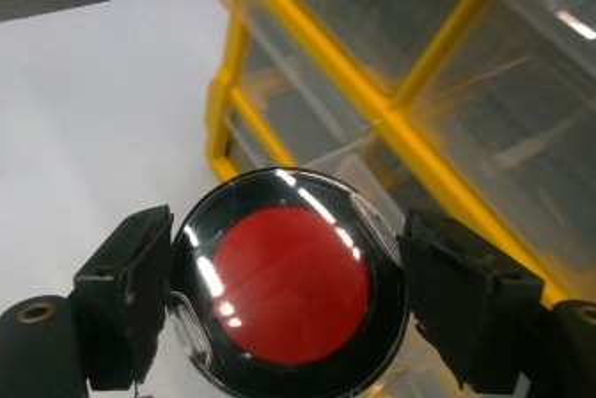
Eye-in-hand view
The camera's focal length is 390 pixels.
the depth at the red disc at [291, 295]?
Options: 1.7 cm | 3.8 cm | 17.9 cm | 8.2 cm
8.2 cm
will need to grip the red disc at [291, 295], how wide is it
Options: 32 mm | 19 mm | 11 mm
32 mm
